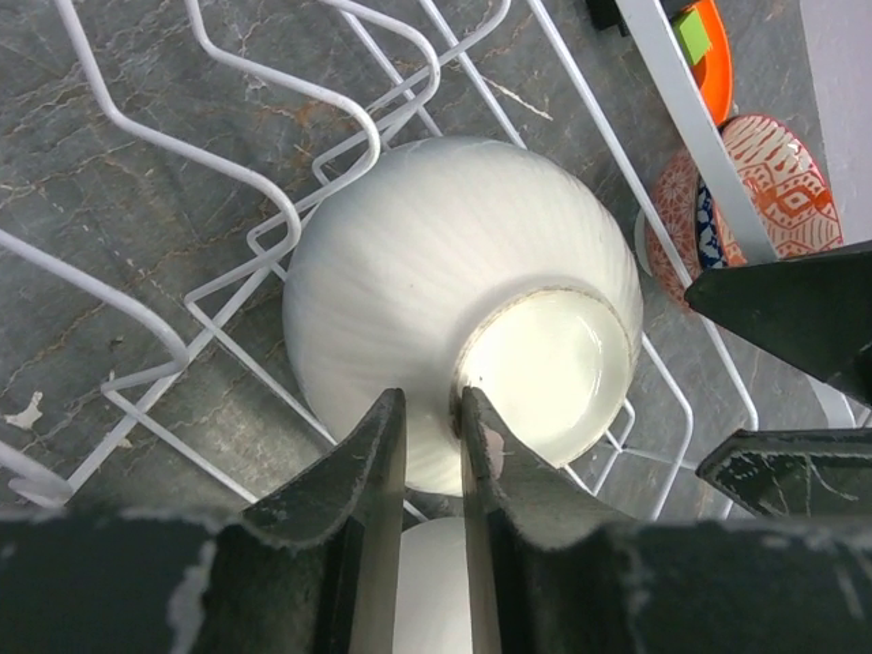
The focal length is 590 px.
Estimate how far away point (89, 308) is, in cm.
17.5
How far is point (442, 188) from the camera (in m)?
0.15
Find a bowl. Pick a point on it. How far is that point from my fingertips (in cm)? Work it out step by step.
Where the fingertips would meet: at (430, 402), depth ~ 14.9 cm
Bowl: at (463, 282), depth ~ 14.5 cm
Forward = object depth - fingertip depth = 14.5 - 14.9 = -0.4 cm
Right of the fingertips ~ 0.8 cm
Down from the fingertips ~ -3.0 cm
Total distance = sqrt(forward**2 + right**2 + down**2) = sqrt((-0.4)**2 + 0.8**2 + (-3.0)**2) = 3.1 cm
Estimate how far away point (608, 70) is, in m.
0.33
